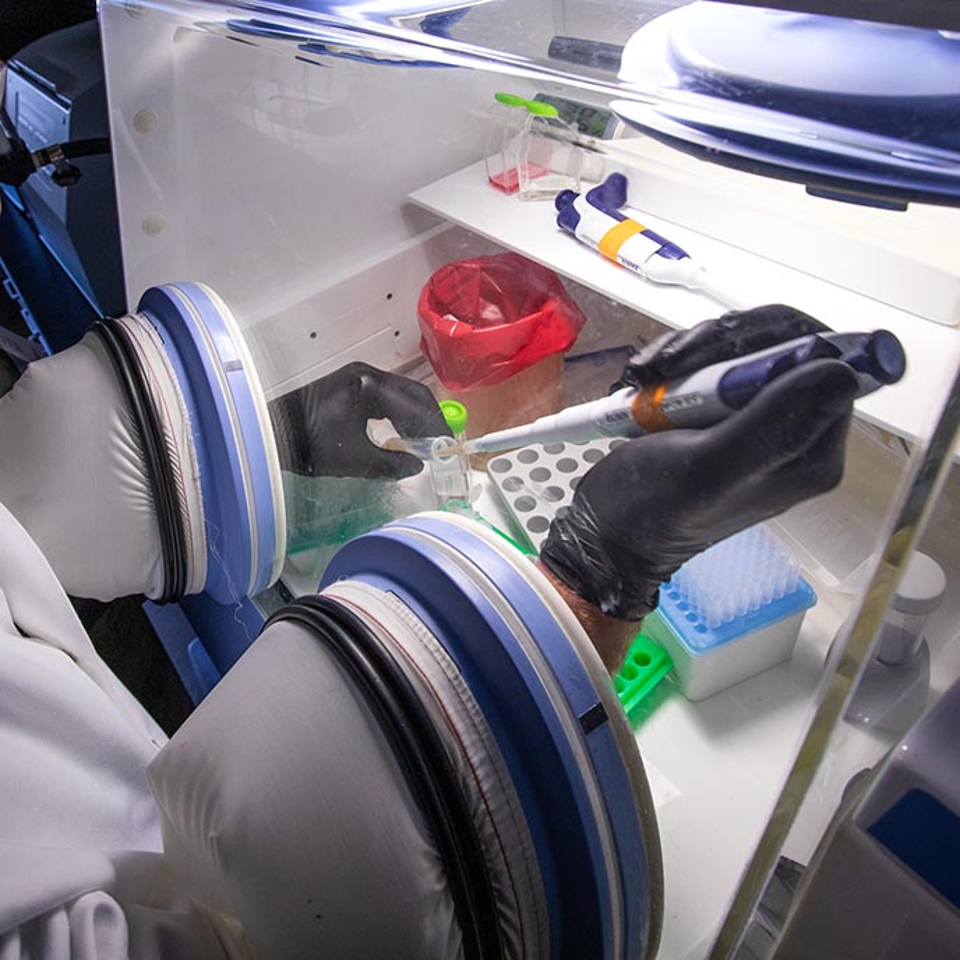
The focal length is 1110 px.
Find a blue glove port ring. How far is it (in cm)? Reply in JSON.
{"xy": [223, 437], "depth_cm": 87.3}
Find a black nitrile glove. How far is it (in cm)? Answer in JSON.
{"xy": [702, 472], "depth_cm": 60.7}
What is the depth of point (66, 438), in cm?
89.3
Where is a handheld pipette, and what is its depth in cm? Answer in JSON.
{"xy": [705, 392], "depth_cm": 61.7}
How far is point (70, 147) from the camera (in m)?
1.11
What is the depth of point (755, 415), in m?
0.58
